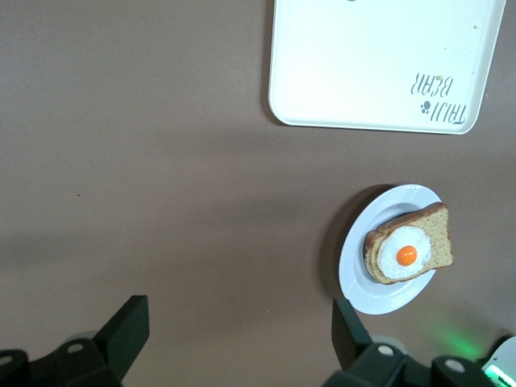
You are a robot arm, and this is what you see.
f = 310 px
Hand placement for shoving the slice at <430, 219> toward the gripper: right or left side of it, from the camera's view?
=> right
Which way should the wrist camera pan, left or right, to bring the plate at <372, 297> to the middle of the image?
=> right
To hold on to the slice at <430, 219> for as long as possible while panning, which way should the camera go, right or left?
=> right
